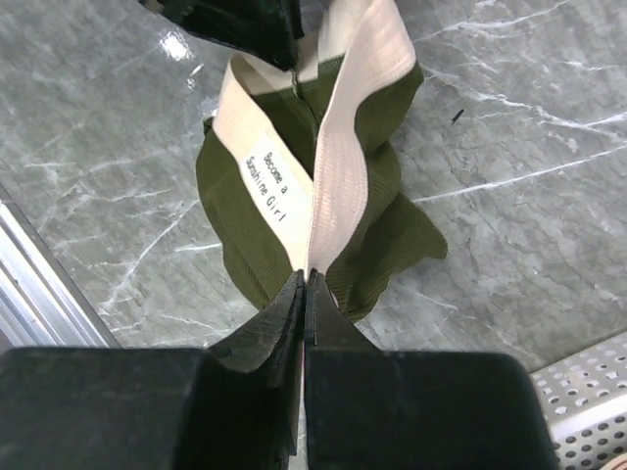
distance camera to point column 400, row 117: 22.9 cm.
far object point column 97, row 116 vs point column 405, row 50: Point column 97, row 116.
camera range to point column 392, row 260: 23.0 cm.
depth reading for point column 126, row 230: 32.2 cm.
